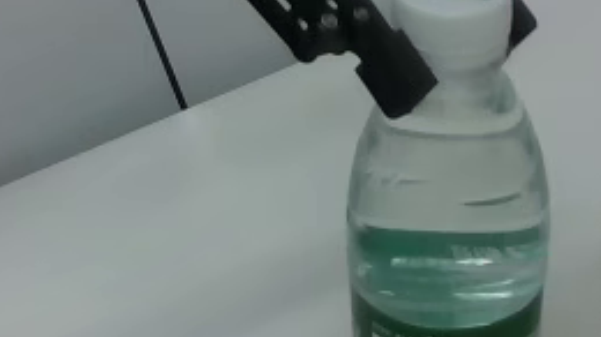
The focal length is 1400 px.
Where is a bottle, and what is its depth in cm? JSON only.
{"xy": [449, 197], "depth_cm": 39.3}
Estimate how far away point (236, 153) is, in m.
0.776
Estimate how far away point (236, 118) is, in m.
0.821
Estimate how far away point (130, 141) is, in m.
0.839
